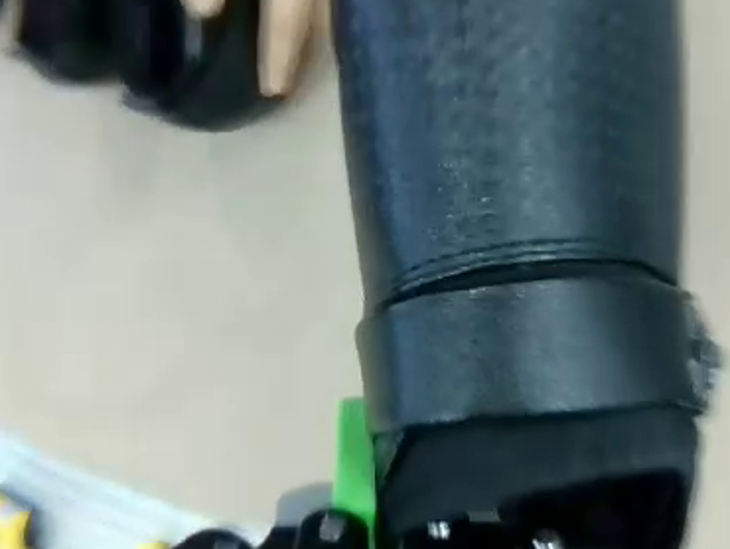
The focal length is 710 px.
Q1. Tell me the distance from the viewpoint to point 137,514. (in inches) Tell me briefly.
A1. 28.6 inches from the camera.

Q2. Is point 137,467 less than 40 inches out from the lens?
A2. Yes.

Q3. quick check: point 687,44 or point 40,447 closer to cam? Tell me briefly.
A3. The nearer one is point 687,44.

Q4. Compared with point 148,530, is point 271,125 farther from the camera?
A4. No.

